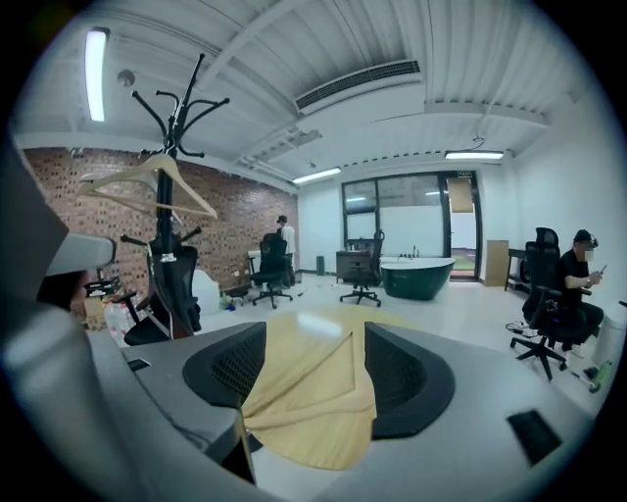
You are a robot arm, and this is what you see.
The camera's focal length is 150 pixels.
Relative to the camera, the surface at x=293, y=141 sits at a depth of 3.2 metres.
The distance between the lens and the surface at x=309, y=260 is 6.2 metres.
The 3D distance between the surface at x=319, y=239 and the surface at x=292, y=166 comes to 2.9 metres.
Between the surface at x=292, y=166 and the surface at x=319, y=239, the object deeper in the scene is the surface at x=319, y=239.
Relative to the camera, the surface at x=319, y=230 sits at a depth of 5.9 metres.
Ranking the surface at x=428, y=167 and the surface at x=263, y=125 by depth, the farther comes out as the surface at x=428, y=167.
